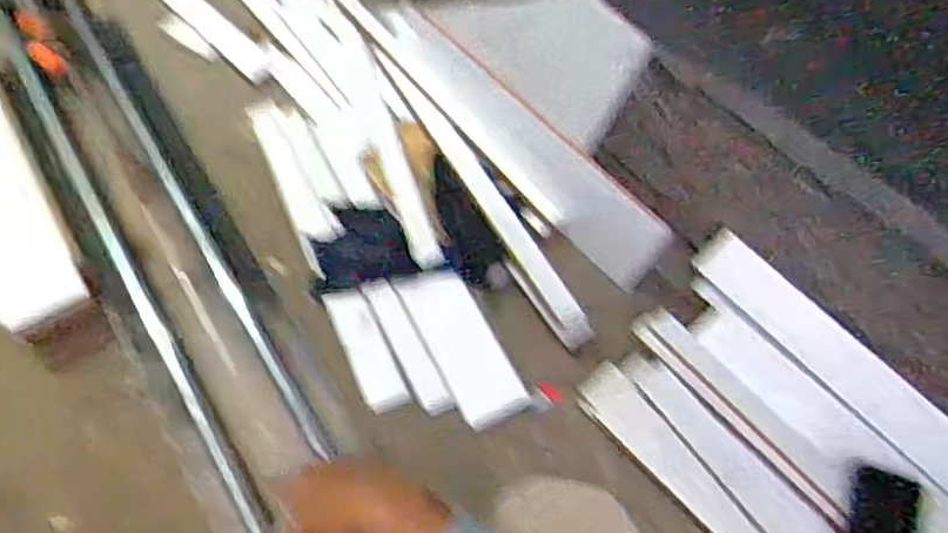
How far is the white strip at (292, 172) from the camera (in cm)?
100.5
